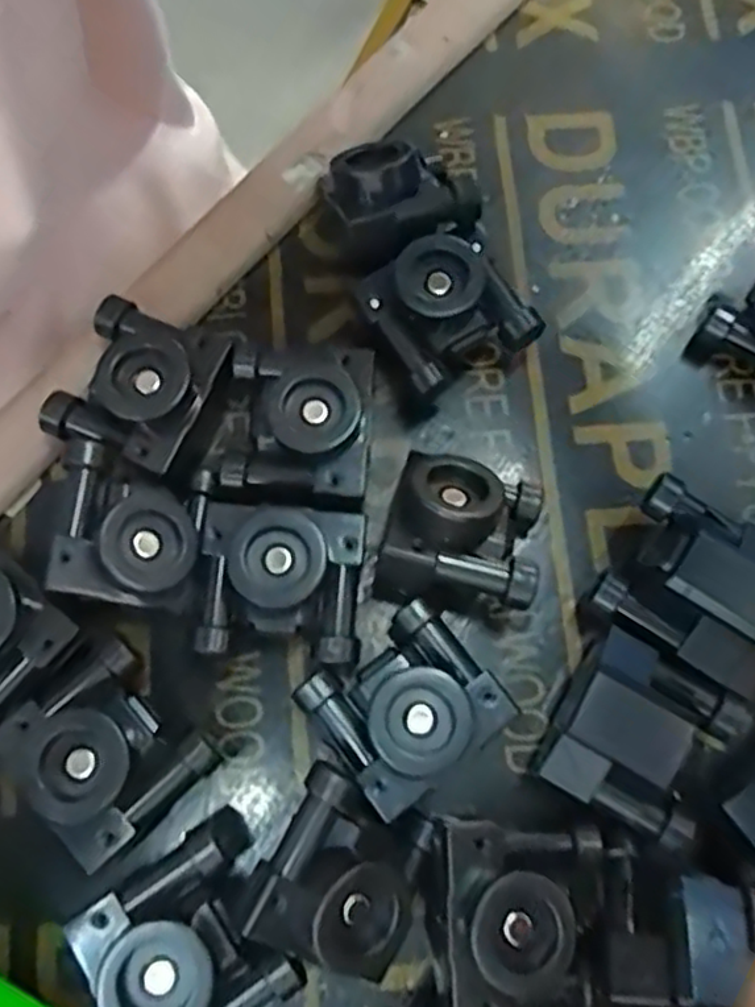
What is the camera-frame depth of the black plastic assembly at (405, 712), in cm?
25.9
